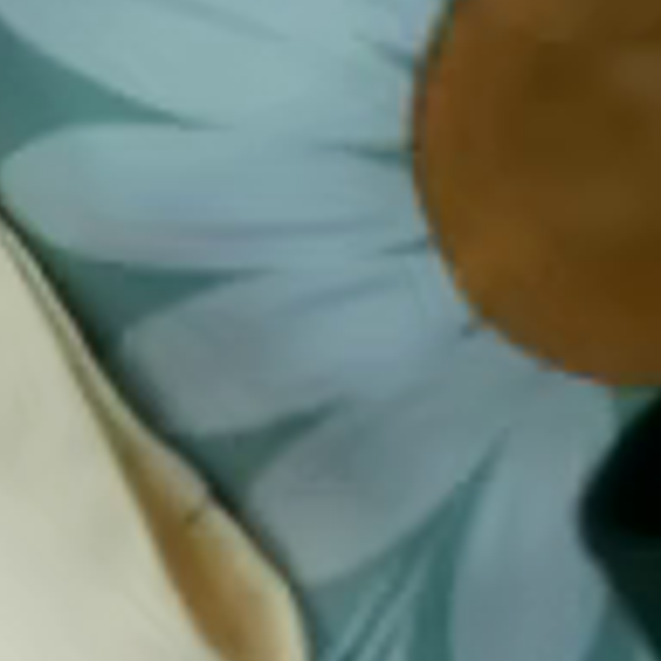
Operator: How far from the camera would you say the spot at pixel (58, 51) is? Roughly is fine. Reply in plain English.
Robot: Looks like 16 cm.
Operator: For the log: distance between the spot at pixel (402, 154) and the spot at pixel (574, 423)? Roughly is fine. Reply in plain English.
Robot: They're about 3 cm apart.
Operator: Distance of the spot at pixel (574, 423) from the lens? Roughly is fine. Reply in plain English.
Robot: Its depth is about 15 cm.
